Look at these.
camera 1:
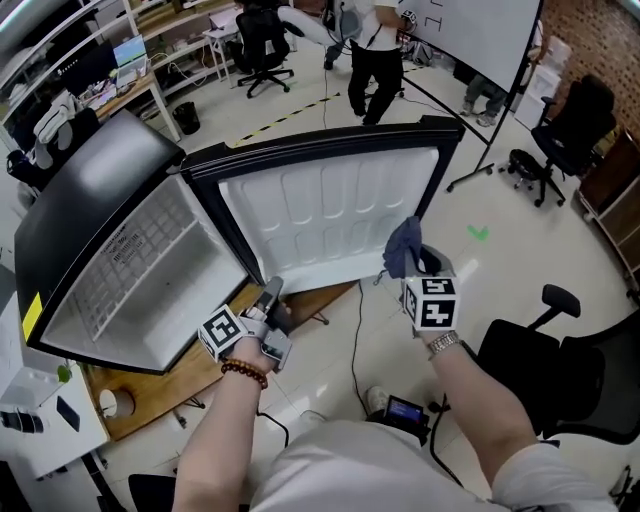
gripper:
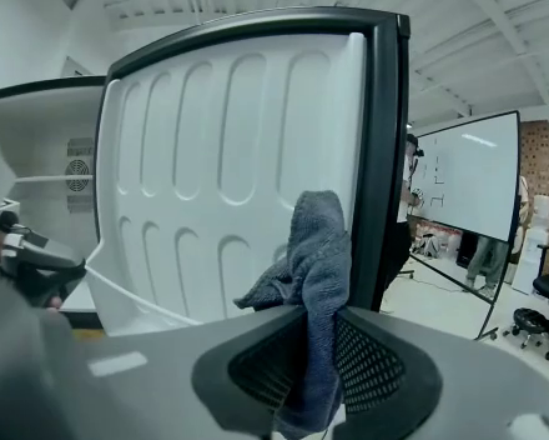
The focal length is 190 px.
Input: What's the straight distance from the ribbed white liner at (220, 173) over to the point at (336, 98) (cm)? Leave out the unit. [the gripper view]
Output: 11.8
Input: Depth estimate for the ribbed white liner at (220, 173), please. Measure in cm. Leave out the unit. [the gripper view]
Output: 17.3
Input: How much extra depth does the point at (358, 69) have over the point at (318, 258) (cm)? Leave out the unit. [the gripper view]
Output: 2.0
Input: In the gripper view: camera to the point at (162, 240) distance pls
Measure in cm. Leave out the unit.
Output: 21.8
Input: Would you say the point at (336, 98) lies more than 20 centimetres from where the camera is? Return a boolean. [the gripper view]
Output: False
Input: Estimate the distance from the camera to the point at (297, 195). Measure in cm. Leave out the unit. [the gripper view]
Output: 14.9
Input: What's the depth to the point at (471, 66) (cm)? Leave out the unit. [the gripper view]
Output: 110.7
